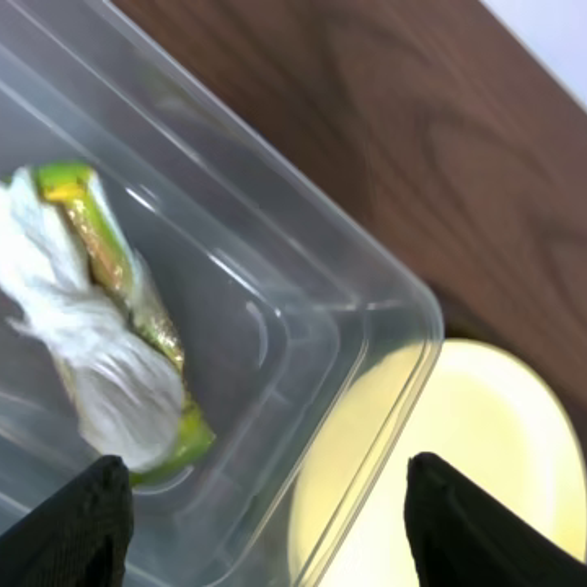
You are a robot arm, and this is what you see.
**How far to the left or right of where the gripper is pointing is the white tissue-like scrap at (x=126, y=385)? In m, please. Number only. Positive means left.**
+0.053

